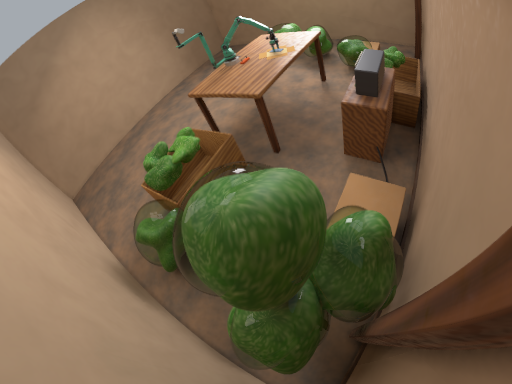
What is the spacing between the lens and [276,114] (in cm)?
267.7

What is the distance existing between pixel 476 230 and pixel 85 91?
455.9 cm

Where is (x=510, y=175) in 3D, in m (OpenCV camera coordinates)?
(0.410, -0.027, 0.214)

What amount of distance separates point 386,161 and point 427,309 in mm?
1937

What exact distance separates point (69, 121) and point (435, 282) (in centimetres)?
450.7

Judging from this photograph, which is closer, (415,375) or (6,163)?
(415,375)

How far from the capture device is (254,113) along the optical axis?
9.276 ft

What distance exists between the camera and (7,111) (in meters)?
1.884

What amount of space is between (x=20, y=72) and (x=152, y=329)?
12.995 ft

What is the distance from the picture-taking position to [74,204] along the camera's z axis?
304.4 cm

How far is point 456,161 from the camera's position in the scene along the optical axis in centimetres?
56.2

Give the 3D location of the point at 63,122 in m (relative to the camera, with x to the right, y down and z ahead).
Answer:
(-3.131, -1.130, 2.776)

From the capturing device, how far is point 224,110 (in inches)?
122.20

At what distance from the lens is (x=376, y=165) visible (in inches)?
72.50

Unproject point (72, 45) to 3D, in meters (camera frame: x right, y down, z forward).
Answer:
(-2.963, -2.365, 2.409)

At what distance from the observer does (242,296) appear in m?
0.514

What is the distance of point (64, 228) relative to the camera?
60.03 inches

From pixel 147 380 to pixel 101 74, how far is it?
4315 millimetres

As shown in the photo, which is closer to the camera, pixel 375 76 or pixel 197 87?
pixel 375 76

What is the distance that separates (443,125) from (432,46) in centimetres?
119.0

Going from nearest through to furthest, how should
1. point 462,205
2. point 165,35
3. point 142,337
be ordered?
point 462,205, point 142,337, point 165,35

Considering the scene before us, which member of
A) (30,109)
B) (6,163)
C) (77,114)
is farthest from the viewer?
(77,114)

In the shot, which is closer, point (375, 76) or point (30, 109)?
point (375, 76)
